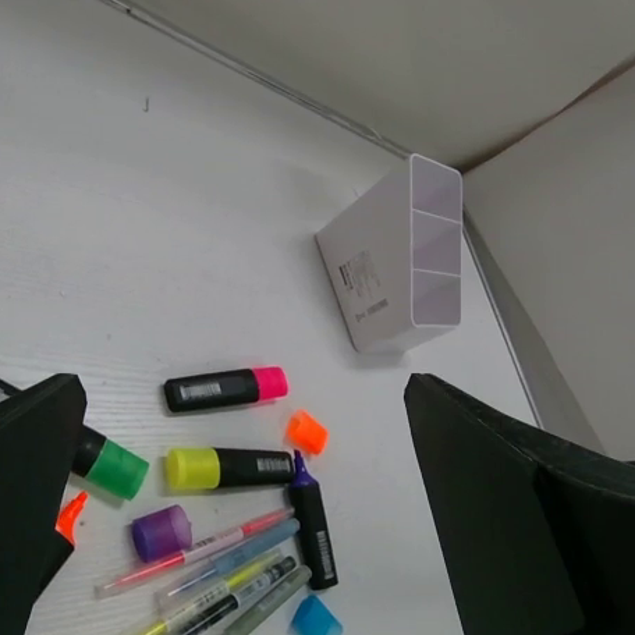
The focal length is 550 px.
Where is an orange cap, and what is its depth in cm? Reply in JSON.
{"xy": [308, 435], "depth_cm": 43.6}
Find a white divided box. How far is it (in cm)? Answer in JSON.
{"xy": [392, 251], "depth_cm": 50.5}
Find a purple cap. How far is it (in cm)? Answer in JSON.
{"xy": [163, 532], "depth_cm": 32.1}
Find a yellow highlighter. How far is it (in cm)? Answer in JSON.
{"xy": [224, 588], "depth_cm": 34.2}
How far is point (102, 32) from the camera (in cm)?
50.5
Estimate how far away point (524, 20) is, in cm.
66.7
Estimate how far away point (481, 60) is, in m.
0.72
